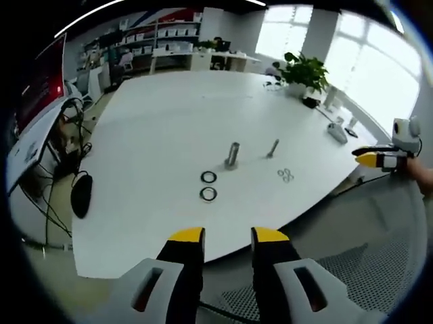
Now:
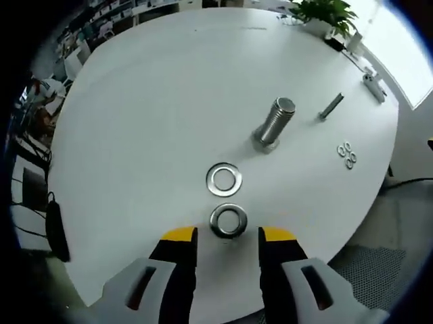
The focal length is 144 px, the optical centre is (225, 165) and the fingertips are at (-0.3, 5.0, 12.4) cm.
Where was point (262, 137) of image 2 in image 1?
[229, 162]
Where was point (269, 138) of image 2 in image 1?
[231, 162]
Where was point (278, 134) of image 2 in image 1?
[235, 159]
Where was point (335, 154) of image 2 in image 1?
[276, 175]
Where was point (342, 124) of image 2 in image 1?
[286, 159]
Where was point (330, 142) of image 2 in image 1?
[273, 168]
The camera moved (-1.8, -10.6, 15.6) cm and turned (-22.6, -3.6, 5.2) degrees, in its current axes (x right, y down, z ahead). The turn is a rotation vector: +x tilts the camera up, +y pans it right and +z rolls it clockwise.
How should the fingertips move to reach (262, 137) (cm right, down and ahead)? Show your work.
Same point in image 1: (229, 162)
Lens distortion: too large to triangulate
Depth by eye ≈ 14.5 cm
Right of the camera ≈ 3.9 cm
Down from the camera ≈ -2.9 cm
From the fingertips = (right, down, depth) − fingertips = (3.9, -2.9, 14.5) − (-0.3, 5.0, 12.4) = (4.2, -7.9, 2.1) cm
If I closed now, would that point be between the fingertips? no
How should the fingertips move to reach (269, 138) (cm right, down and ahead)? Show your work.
Same point in image 1: (231, 162)
Lens distortion: too large to triangulate
Depth by eye ≈ 13.9 cm
Right of the camera ≈ 4.4 cm
Down from the camera ≈ -2.7 cm
From the fingertips = (right, down, depth) − fingertips = (4.4, -2.7, 13.9) − (-0.3, 5.0, 12.4) = (4.7, -7.7, 1.5) cm
If I closed now, would that point be between the fingertips? no
